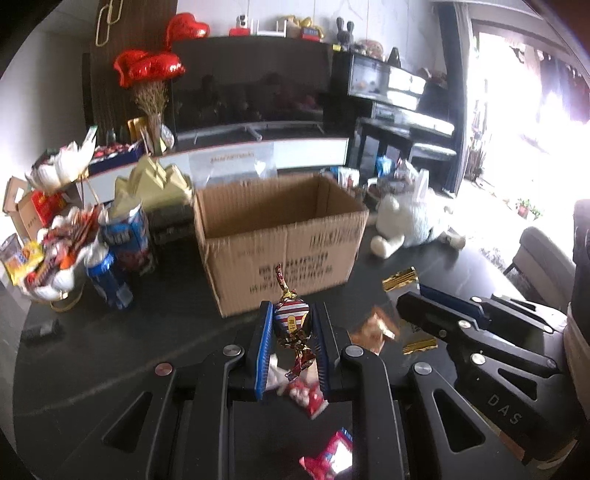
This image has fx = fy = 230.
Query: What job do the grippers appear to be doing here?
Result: Picking up wrapped candy
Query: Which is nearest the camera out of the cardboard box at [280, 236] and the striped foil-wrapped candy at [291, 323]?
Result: striped foil-wrapped candy
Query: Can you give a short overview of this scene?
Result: A dark table in a home holds various items, with black robotic grippers reaching in from the near side. Behind the table are a television, shiny red balloons and a piano, and bright light comes in from the right.
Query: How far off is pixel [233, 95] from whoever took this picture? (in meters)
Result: 1.272
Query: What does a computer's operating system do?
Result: It manages the computer's hardware and lets other programs run.
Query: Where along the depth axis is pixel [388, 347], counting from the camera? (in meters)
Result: 0.307
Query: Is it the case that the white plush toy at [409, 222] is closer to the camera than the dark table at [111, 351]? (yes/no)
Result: no
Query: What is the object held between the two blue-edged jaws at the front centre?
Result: It is a wrapped candy with twisted ends.
